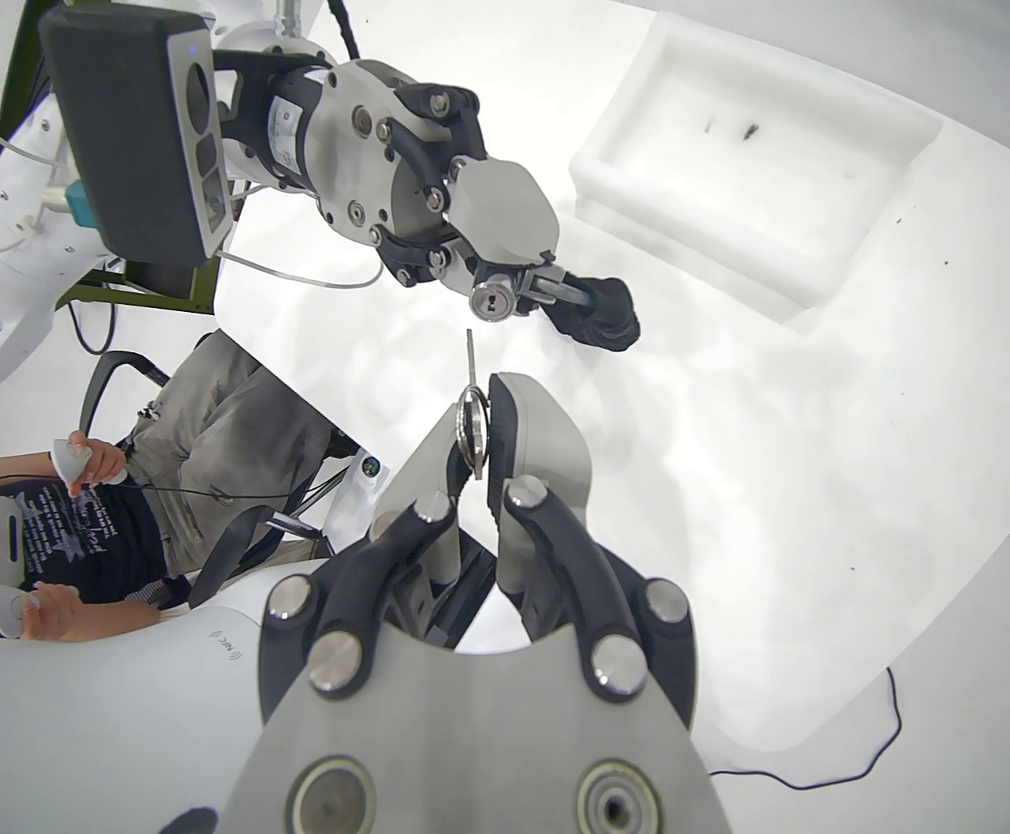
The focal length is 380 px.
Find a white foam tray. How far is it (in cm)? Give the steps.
Position in the image: (695, 237)
Edges: (689, 273), (802, 57)
Size in pixels = √((802 - 689)² + (273 - 57)²) = 244 px
Actual size ≈ 20.1 cm
Depth = focal length × actual size / size in pixels = 380 × 20.1 / 244 = 31.3 cm
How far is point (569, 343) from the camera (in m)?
0.416
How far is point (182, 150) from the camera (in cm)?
10.0
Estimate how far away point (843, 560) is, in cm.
33.1
